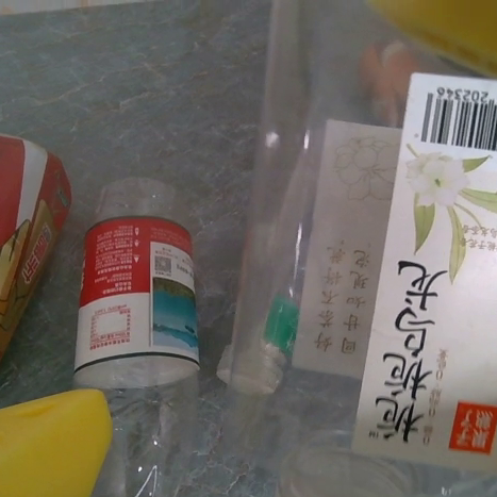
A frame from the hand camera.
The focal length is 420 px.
Suppose I mirror this picture across its vertical axis. Would the white flower label at [476, 267] then appear on the right or left? left
If the white flower label at [476, 267] and the red packet at [10, 254] were towed in a line straight toward the camera, would the red packet at [10, 254] be in front? no
If a person has spotted the white flower label at [476, 267], is looking leftward in the picture the right advice for finding the red packet at [10, 254]? yes
In which direction, leftward or rightward from the camera, would a sideways sweep of the red packet at [10, 254] bring it into contact with the red-labelled bottle at [135, 309]? rightward
From which side should air be blown at the red-labelled bottle at [135, 309] to move it toward the photo's middle, right or left? left
